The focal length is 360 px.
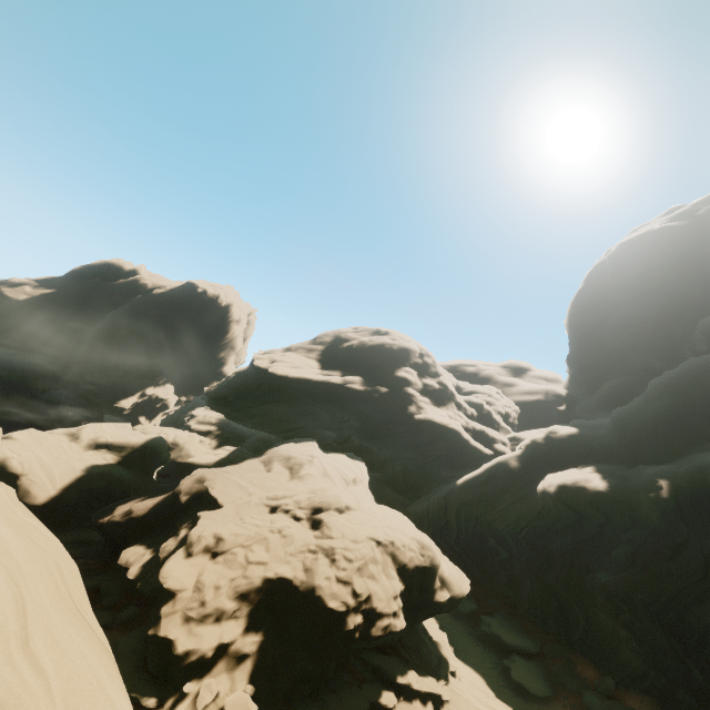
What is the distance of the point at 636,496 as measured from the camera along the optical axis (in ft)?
79.3

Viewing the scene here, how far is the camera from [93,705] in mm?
4246

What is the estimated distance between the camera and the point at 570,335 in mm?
71688

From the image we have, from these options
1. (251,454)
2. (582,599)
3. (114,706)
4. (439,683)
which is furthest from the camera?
(251,454)

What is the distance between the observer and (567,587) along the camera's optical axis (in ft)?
80.7

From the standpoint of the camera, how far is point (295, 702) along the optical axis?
512 inches

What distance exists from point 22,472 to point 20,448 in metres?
3.15

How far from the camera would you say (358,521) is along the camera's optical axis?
65.3 feet

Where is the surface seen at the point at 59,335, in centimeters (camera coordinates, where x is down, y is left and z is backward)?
(-315, 4799, -5762)

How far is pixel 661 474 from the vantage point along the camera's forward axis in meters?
23.0

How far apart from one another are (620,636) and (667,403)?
17837mm

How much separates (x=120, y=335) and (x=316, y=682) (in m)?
60.4

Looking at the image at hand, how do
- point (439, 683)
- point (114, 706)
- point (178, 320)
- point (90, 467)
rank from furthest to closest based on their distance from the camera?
point (178, 320) > point (90, 467) > point (439, 683) > point (114, 706)

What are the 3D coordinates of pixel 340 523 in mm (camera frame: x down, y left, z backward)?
(9047, 806, -19109)

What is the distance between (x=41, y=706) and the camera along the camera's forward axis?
3596mm

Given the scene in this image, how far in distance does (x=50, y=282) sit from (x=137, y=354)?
26978 millimetres

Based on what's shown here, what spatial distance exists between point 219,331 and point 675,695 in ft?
220

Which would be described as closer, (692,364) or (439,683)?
(439,683)

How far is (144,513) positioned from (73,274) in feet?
234

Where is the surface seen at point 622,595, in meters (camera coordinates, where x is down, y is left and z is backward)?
(13.37, -14.92, -19.77)

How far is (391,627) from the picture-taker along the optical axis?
1633cm

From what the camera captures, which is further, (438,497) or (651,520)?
(438,497)

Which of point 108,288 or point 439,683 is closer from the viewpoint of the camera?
point 439,683
